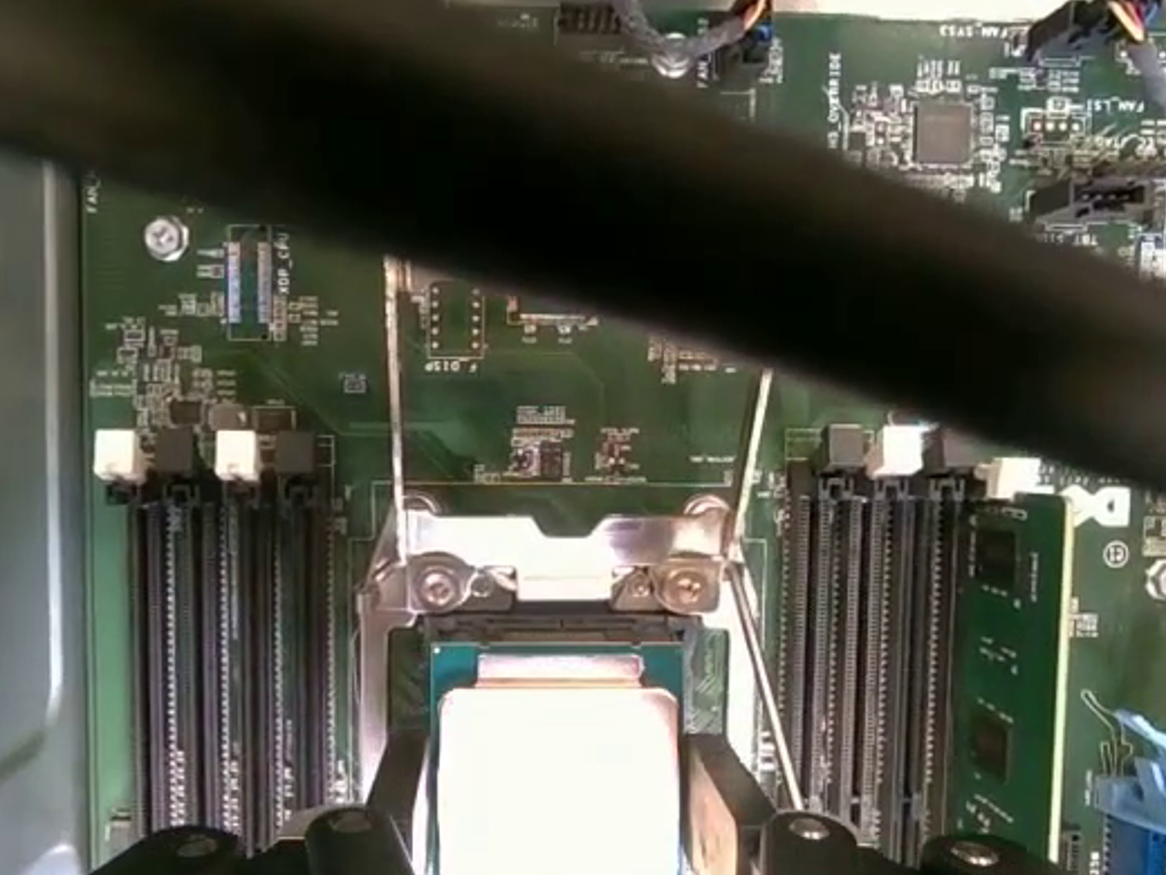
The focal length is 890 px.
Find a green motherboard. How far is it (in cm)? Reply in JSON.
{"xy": [505, 402], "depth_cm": 16.7}
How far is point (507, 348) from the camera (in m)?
0.166
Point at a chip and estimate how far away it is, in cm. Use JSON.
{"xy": [940, 122], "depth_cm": 16.6}
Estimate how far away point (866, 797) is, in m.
0.171
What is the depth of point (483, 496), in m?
0.168
